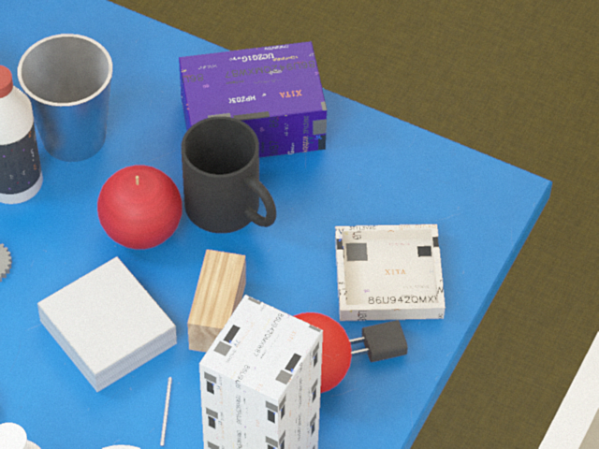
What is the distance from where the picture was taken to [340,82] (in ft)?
9.03

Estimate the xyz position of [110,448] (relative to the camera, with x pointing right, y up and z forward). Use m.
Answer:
(-0.167, -0.198, 1.706)

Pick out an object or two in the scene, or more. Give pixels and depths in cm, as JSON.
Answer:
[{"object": "box", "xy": [107, 324], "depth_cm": 175.0}, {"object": "cup", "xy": [68, 81], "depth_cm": 190.0}]

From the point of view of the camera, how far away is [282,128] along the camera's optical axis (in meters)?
1.87

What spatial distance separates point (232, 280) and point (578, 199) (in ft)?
3.22

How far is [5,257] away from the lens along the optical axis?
1.82 meters

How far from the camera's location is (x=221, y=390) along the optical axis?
1.55 metres

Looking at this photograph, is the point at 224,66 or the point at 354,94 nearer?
the point at 224,66

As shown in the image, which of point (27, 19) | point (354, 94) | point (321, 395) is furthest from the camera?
point (354, 94)

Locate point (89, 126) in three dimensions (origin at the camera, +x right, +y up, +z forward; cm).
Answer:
(-20.2, 9.4, 185.2)

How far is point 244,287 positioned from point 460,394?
0.70 metres

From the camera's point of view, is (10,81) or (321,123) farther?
(321,123)

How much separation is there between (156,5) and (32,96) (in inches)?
41.07

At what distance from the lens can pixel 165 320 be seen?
175.3 cm

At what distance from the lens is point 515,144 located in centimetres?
269.1

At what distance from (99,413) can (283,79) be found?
0.38 metres

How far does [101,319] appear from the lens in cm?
175.3

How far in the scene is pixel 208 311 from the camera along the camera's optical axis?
1744mm
